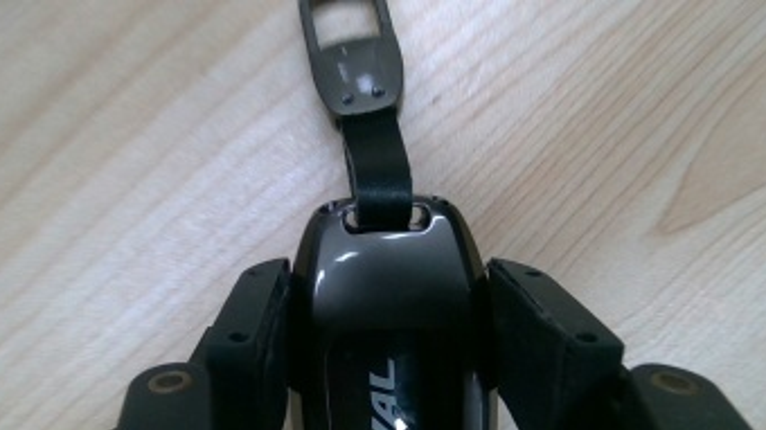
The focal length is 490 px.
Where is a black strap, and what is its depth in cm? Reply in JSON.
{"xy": [375, 154], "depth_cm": 9.2}
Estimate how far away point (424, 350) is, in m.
0.085
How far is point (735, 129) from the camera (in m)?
0.127
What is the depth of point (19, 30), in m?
0.126
